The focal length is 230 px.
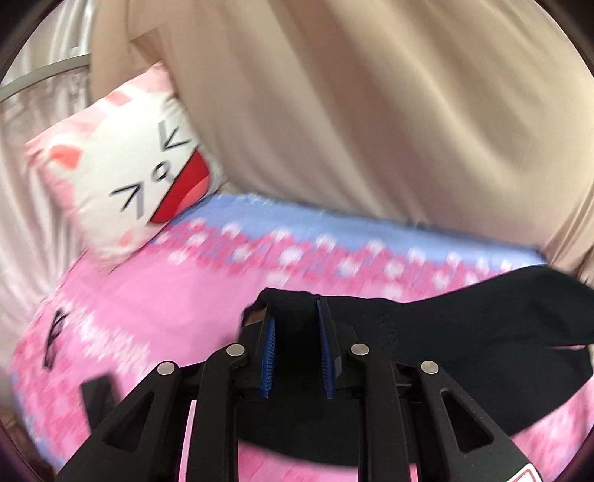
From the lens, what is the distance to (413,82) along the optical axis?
0.238 m

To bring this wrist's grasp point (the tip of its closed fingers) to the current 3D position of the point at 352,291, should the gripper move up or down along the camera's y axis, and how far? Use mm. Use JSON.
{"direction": "down", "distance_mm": 35}

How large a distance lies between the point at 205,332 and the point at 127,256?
0.253 meters

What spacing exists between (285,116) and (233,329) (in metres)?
0.355

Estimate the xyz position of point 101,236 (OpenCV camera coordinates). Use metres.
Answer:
(-0.366, -0.024, 0.310)

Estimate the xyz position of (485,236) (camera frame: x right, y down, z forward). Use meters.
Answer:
(0.463, -0.032, 0.429)

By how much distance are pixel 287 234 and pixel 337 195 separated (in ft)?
0.441

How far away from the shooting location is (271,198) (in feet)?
1.766

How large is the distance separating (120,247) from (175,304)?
18.1 cm

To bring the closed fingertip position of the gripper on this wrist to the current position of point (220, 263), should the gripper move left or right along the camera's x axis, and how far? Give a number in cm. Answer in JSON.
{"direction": "left", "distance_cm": 13.9}

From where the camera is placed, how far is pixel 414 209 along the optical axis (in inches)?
17.29

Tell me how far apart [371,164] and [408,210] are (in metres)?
0.139

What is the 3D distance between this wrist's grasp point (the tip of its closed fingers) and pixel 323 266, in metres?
0.278

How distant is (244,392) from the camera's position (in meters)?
0.064

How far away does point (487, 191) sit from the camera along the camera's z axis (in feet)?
1.016

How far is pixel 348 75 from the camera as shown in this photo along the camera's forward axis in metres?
0.264

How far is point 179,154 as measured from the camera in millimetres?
390

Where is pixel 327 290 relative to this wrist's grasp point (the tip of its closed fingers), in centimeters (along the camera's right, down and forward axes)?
(4.8, 3.2, 23.5)

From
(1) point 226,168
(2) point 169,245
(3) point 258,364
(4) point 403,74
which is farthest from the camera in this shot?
(1) point 226,168

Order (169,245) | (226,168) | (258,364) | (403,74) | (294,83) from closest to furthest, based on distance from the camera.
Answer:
1. (258,364)
2. (403,74)
3. (294,83)
4. (169,245)
5. (226,168)

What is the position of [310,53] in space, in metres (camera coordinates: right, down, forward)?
(0.019, -0.297, 0.254)

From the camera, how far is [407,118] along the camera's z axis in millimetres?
277

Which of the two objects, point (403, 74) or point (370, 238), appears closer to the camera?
point (403, 74)

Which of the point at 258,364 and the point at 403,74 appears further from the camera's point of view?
the point at 403,74

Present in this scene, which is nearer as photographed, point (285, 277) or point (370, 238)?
point (285, 277)

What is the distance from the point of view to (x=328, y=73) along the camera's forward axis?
27.3 centimetres

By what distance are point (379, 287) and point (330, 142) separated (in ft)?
0.879
